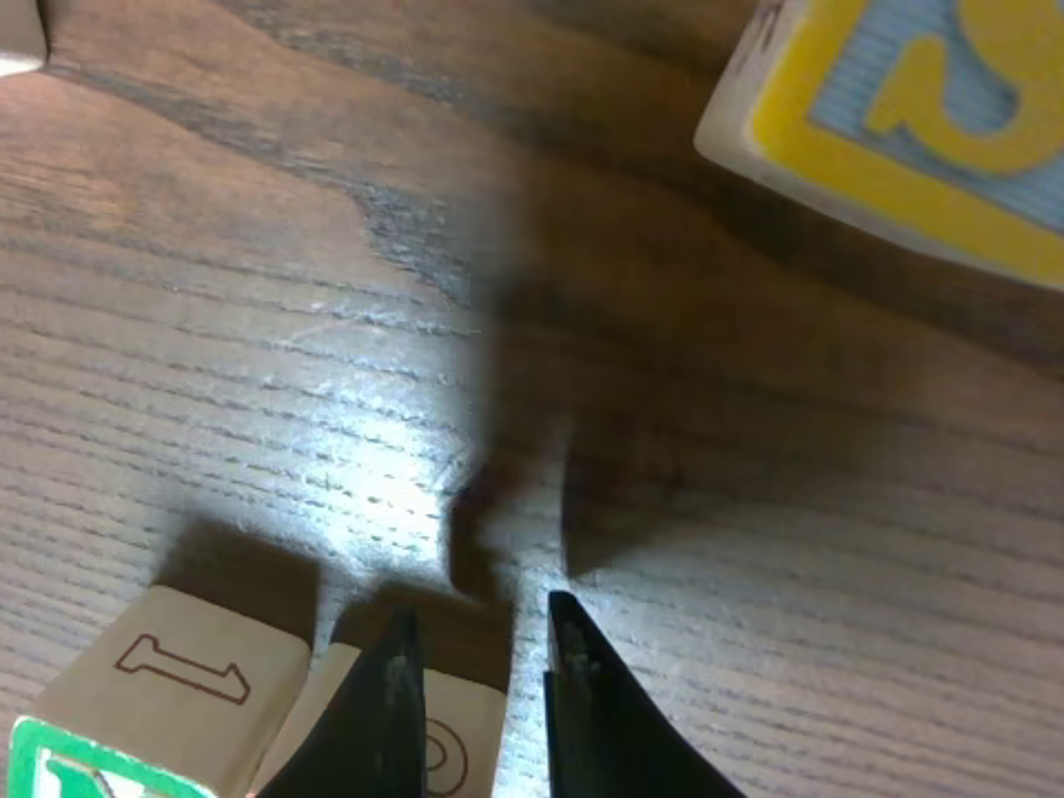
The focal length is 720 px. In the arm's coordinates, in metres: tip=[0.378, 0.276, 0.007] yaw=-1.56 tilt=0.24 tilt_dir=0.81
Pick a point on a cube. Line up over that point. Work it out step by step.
Cube: at (960, 123)
Spot straight below the gripper: (479, 600)
Offset right in the image ~ 0.042 m
Offset up in the image ~ 0.064 m
Image right, in the arm's axes = (cos(yaw), sin(yaw)) = (cos(-1.56), sin(-1.56)) = (0.011, -1.000)
Image up, in the arm's axes = (-sin(yaw), cos(yaw)) = (1.000, 0.011)
Move = offset right * image right + offset up * image up = 0.042 * (0.011, -1.000) + 0.064 * (1.000, 0.011) = (0.064, -0.041) m
Goal = tip + move = (0.378, 0.276) + (0.064, -0.041) = (0.442, 0.235) m
Length of the move = sqrt(0.064**2 + (-0.041)**2) = 0.076 m
Lined up before moving (within 0.02 m)? 0.076 >= 0.02, so no
